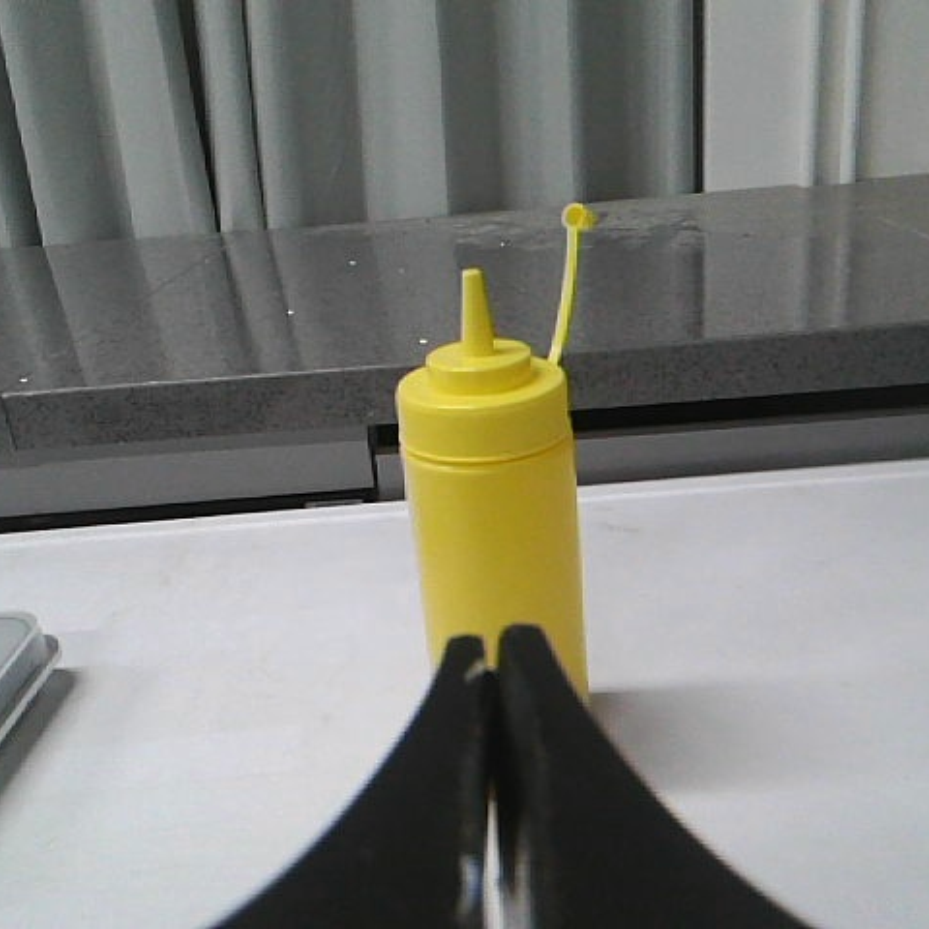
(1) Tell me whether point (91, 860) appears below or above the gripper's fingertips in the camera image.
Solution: below
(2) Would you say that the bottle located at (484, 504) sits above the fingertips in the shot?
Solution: yes
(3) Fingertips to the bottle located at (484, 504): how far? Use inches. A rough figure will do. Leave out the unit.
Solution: 8
